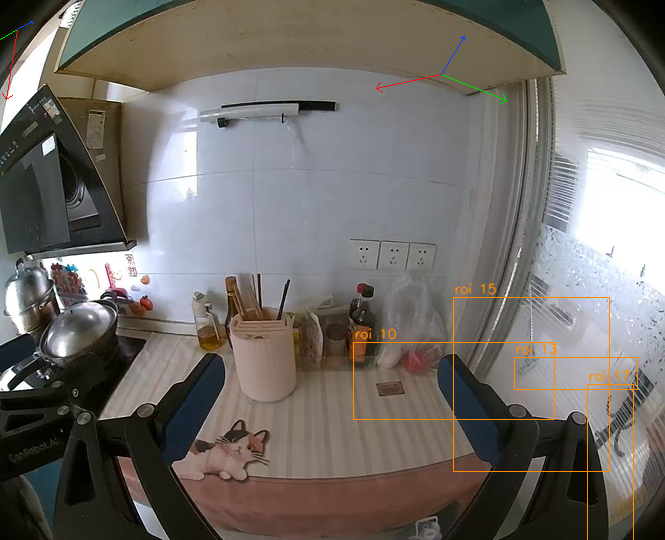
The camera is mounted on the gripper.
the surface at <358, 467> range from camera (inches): 17.2
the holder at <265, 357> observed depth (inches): 20.7
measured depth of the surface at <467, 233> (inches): 25.5
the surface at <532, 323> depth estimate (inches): 19.4
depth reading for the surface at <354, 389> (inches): 25.4
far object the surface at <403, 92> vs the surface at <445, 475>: surface at <403, 92>
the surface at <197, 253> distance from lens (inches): 26.6
